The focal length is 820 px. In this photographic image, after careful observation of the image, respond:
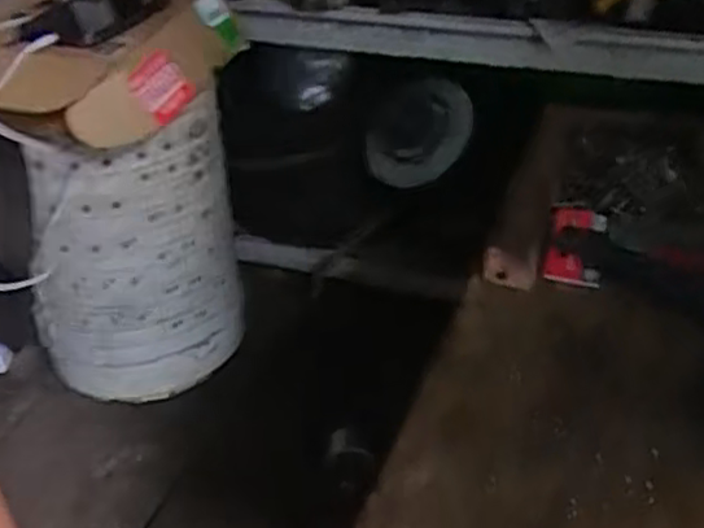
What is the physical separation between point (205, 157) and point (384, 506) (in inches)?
20.50

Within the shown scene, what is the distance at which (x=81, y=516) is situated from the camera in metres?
0.91

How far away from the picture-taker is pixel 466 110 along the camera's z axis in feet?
3.31

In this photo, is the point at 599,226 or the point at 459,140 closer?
the point at 599,226

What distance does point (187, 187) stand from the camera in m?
0.88

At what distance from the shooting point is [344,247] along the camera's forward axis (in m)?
1.15

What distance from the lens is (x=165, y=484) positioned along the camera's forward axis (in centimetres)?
91.7

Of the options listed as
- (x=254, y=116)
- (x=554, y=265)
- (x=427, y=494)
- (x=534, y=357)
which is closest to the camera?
(x=427, y=494)

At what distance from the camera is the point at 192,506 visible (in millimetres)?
883

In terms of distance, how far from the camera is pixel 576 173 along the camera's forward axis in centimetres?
73.9

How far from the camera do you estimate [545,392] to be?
0.56 metres

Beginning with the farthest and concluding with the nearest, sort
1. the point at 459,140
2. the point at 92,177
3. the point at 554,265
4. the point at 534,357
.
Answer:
the point at 459,140 > the point at 92,177 > the point at 554,265 > the point at 534,357

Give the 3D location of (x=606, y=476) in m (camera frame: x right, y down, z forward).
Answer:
(0.151, 0.126, 0.482)

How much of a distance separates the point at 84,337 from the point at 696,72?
72.9cm

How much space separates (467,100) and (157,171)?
15.19 inches

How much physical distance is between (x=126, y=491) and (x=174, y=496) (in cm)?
6.6

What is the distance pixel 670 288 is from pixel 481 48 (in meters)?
0.41

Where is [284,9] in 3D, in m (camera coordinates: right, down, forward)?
(-0.076, -0.289, 0.944)

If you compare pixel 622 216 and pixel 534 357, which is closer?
pixel 534 357

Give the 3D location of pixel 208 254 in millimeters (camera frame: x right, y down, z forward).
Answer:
(-161, -10, 937)

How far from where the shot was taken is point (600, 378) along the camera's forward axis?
55.4 centimetres

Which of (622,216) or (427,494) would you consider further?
(622,216)

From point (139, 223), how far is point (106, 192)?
47 millimetres
